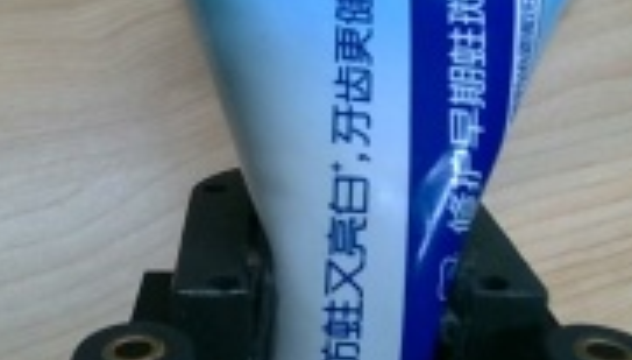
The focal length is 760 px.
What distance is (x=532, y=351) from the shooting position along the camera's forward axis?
0.080m

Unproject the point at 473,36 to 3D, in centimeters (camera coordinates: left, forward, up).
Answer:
(-1.5, 7.6, 1.4)

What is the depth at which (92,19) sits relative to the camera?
0.245m

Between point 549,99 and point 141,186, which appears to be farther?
point 549,99

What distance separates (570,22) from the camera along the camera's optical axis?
283mm

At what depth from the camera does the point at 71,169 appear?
0.735 ft

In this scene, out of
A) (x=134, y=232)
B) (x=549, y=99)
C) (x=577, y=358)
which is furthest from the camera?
(x=549, y=99)

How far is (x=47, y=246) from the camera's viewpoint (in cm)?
21.4

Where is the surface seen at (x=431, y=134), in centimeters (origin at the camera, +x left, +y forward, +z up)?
(-1.1, 7.6, 0.4)

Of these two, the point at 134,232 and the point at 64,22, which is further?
the point at 64,22

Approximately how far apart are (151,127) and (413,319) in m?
0.170

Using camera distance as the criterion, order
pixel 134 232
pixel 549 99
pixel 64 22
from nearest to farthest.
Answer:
pixel 134 232
pixel 64 22
pixel 549 99

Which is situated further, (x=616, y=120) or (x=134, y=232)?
(x=616, y=120)

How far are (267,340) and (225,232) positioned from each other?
0.014 metres

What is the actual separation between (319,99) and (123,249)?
0.156 metres

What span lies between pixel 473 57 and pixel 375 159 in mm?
14

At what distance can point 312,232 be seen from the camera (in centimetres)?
7.8

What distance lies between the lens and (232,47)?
0.250 ft

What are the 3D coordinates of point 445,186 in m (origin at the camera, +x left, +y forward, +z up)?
(-0.013, 0.077, -0.001)

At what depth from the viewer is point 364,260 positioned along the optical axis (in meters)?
0.078

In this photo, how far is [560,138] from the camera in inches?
10.37

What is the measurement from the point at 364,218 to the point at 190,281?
0.019m
